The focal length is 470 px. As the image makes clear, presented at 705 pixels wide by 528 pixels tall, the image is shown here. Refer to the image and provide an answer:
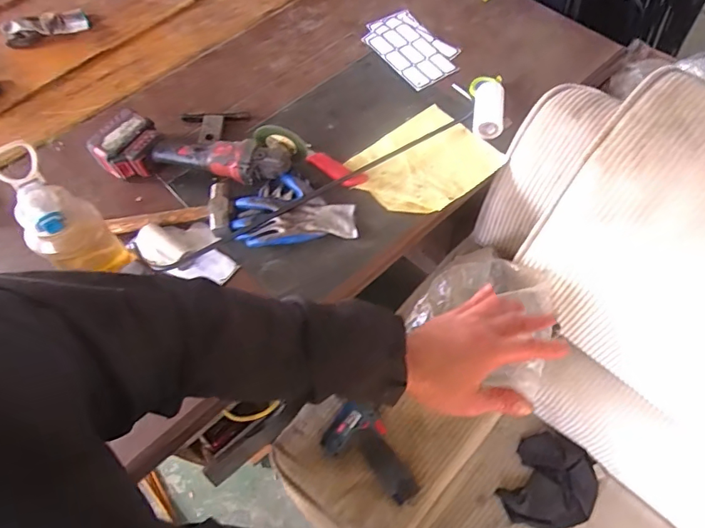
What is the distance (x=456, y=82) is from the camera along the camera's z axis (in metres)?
1.032

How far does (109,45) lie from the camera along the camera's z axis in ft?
3.844

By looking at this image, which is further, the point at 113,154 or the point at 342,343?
the point at 113,154

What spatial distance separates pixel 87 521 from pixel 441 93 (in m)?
0.977

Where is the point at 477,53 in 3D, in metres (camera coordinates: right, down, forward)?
(0.286, -0.483, 1.086)

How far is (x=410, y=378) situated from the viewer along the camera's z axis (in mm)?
465

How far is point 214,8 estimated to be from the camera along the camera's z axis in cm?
118.6

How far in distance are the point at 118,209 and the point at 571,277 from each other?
863 millimetres

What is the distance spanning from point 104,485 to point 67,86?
3.576 ft

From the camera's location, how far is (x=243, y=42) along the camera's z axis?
3.653 feet

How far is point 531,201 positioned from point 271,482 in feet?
3.458

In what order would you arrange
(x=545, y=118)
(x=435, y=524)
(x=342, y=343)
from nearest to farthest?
(x=342, y=343) < (x=545, y=118) < (x=435, y=524)

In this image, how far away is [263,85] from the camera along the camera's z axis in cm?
105.8

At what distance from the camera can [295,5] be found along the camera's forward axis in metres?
1.182

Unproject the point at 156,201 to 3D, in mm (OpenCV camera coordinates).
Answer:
(-387, -124, 934)

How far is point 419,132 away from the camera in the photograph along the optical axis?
3.168ft

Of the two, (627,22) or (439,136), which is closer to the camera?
(439,136)

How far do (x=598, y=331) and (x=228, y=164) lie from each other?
0.743 m

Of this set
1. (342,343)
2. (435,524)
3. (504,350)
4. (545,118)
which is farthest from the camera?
(435,524)

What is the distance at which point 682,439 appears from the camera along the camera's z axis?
87.1cm

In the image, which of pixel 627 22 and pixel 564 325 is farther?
pixel 627 22

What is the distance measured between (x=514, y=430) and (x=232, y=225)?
28.87 inches

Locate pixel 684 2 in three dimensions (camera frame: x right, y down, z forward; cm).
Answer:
(87.8, -69.1, 125.2)
